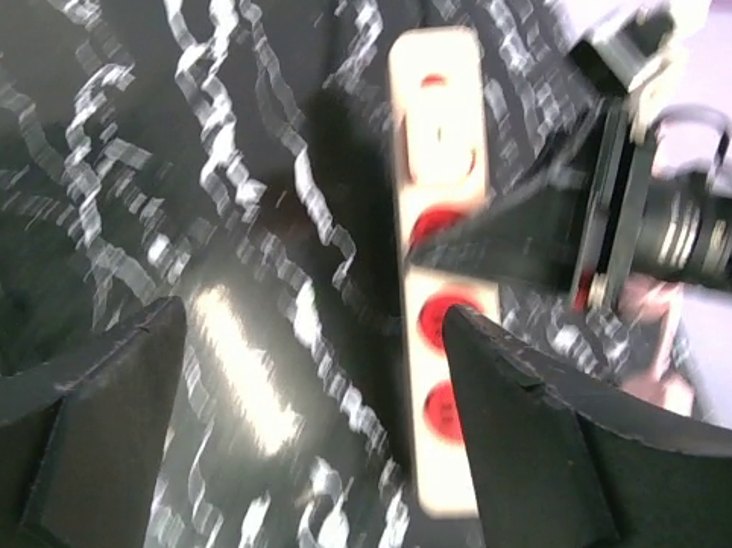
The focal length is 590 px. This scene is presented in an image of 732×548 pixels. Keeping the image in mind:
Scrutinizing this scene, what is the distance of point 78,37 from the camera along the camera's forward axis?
0.802ft

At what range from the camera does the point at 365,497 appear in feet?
1.039

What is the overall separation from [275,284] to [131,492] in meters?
0.192

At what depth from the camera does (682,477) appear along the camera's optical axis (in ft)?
0.191

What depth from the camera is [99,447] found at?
9.0 centimetres

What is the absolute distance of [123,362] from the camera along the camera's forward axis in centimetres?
10.0

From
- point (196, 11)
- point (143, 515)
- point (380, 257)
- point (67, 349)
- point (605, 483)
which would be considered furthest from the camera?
point (380, 257)

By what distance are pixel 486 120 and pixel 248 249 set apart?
0.231 metres

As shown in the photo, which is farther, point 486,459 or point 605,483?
point 486,459

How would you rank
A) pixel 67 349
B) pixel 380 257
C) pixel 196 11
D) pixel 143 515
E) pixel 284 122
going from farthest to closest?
pixel 380 257 > pixel 284 122 > pixel 196 11 > pixel 67 349 > pixel 143 515

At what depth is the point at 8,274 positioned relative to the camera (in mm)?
216

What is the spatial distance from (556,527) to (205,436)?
0.204 meters

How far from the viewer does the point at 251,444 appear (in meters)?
0.276

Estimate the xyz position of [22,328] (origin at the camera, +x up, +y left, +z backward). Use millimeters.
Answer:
(-21, 131, -217)

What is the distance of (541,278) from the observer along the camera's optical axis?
29.8cm

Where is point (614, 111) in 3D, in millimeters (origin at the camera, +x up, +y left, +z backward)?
(77, -117, -283)

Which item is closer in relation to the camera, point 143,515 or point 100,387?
point 100,387

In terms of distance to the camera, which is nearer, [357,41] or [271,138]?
[271,138]

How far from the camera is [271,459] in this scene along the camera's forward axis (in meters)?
0.282

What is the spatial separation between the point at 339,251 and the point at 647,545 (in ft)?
0.880

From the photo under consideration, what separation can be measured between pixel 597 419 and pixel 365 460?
0.828 ft

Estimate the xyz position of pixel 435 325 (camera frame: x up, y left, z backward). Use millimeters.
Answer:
(-26, -35, -307)

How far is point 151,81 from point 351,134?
0.122m
